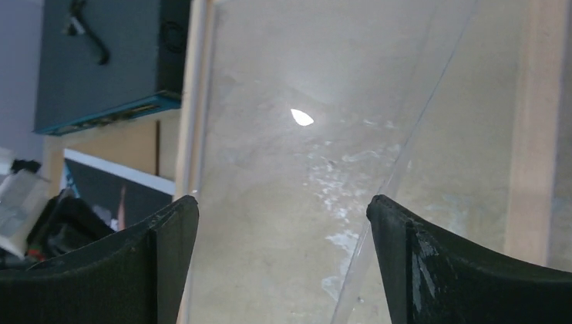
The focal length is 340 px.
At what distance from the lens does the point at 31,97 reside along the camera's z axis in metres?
0.762

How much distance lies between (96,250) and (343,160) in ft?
0.682

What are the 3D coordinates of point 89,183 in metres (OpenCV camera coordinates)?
(-0.331, 0.036, 0.561)

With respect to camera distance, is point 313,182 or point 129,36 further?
point 129,36

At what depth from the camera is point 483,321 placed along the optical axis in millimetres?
64

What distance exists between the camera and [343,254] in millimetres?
262

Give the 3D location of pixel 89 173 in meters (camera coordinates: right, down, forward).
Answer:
(-0.334, 0.020, 0.564)

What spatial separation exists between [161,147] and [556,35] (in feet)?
1.324

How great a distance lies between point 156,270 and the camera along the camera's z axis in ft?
0.331

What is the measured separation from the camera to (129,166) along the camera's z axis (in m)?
0.479

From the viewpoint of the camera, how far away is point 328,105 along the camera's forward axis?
0.925ft

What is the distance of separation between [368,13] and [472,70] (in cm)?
9.4

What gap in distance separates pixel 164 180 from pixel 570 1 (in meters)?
0.403

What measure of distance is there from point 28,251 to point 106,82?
25.1cm

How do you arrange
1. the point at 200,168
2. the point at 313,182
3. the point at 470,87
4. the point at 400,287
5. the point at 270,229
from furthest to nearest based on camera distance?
the point at 200,168 > the point at 270,229 > the point at 313,182 > the point at 470,87 > the point at 400,287

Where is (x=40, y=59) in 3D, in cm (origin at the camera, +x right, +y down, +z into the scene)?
(-47.6, -19.9, 64.6)

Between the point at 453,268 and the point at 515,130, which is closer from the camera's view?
the point at 453,268

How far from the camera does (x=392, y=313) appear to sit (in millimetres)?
118

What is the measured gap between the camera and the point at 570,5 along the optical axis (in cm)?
18.6

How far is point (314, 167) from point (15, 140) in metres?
0.775

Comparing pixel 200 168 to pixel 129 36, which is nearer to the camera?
pixel 200 168

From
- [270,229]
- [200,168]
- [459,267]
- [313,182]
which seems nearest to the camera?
[459,267]

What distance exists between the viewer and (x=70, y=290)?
0.061 metres
